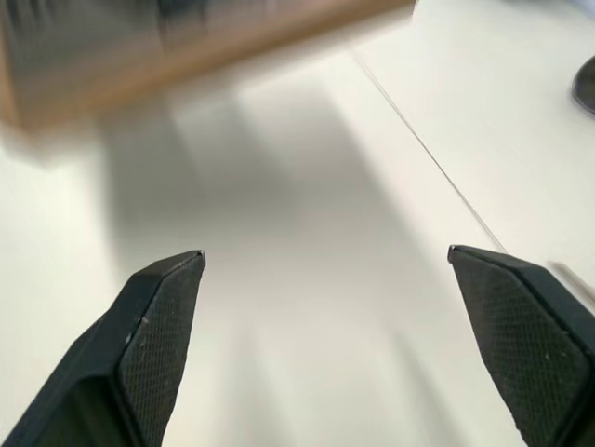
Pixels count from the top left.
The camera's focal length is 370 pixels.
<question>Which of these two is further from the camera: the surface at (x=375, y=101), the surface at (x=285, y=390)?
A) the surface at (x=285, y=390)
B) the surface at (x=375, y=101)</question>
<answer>B</answer>
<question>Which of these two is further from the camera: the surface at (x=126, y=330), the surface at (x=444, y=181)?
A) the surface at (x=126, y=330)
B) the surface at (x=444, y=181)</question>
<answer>B</answer>
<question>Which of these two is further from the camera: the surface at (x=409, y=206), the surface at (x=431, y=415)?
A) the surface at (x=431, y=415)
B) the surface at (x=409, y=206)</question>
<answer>B</answer>
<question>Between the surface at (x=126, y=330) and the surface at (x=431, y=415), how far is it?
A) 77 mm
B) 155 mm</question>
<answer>B</answer>
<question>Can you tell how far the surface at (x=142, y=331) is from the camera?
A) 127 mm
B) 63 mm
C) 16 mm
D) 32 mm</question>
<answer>B</answer>
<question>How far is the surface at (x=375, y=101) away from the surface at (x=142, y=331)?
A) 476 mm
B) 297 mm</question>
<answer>B</answer>
